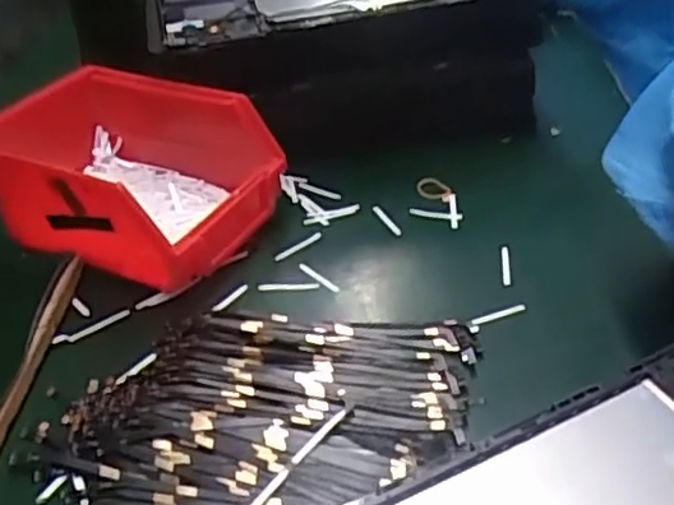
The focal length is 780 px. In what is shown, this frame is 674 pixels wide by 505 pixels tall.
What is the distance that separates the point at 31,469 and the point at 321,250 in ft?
0.61

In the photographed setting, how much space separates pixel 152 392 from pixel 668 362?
218 mm

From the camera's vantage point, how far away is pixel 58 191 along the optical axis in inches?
16.38

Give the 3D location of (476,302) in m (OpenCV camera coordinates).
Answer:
(0.071, 0.026, 0.395)

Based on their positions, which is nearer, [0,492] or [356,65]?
[0,492]

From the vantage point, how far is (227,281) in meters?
0.42

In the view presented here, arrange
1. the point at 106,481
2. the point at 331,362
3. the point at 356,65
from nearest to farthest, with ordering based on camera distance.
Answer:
1. the point at 106,481
2. the point at 331,362
3. the point at 356,65

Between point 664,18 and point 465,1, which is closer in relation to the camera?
point 465,1

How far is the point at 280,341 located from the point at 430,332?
0.07 m

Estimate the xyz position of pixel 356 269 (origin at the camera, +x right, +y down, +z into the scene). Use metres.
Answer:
(0.011, 0.009, 0.425)

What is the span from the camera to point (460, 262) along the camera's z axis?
1.397 feet

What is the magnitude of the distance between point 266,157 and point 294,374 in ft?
0.49

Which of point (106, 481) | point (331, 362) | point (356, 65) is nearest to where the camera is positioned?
point (106, 481)

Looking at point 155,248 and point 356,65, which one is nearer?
point 155,248

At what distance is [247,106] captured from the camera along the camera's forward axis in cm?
44.7

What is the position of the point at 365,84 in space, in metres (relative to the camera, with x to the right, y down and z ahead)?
(0.018, -0.106, 0.489)

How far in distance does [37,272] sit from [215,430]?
165 millimetres

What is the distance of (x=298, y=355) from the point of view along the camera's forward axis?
373mm

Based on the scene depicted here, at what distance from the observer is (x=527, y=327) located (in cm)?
38.5

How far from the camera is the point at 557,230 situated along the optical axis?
47.6 centimetres

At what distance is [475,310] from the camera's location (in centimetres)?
39.0

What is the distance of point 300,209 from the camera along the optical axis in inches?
18.79

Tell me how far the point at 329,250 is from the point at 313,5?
16.5 cm
